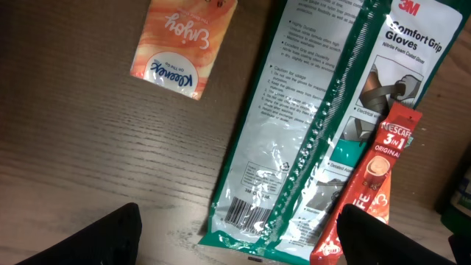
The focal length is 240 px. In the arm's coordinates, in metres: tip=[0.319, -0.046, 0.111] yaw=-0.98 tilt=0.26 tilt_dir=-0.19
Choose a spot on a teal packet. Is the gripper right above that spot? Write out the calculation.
Teal packet: at (313, 112)
Going straight down, the gripper lands at: (210, 134)
Gap right in the picture ≈ 0.077 m
Gap up in the picture ≈ 0.023 m
Picture right, in the arm's axes = (cos(yaw), sin(yaw)) = (cos(-0.98), sin(-0.98)) = (0.557, -0.830)
Picture up, in the arm's axes = (-sin(yaw), cos(yaw)) = (0.830, 0.557)
Move = gap right · picture right + gap up · picture up = 0.077 · (0.557, -0.830) + 0.023 · (0.830, 0.557) = (0.062, -0.051) m
Goal = tip + move = (0.319, -0.046) + (0.062, -0.051) = (0.381, -0.097) m
Length of the move = √(0.062² + (-0.051)²) = 0.080 m
Lined up (within 0.02 m)? 0.080 ≥ 0.02, so no
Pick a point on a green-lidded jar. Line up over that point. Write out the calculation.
Green-lidded jar: at (457, 213)
Going straight down, the gripper lands at: (210, 134)
Gap right in the picture ≈ 0.262 m
Gap up in the picture ≈ -0.094 m
Picture right, in the arm's axes = (cos(yaw), sin(yaw)) = (cos(-0.98), sin(-0.98)) = (0.557, -0.830)
Picture up, in the arm's axes = (-sin(yaw), cos(yaw)) = (0.830, 0.557)
Move = gap right · picture right + gap up · picture up = 0.262 · (0.557, -0.830) + (-0.094) · (0.830, 0.557) = (0.068, -0.270) m
Goal = tip + move = (0.319, -0.046) + (0.068, -0.270) = (0.387, -0.316) m
Length of the move = √(0.068² + (-0.270)²) = 0.278 m
Already lined up (within 0.02 m)? 0.278 ≥ 0.02, so no
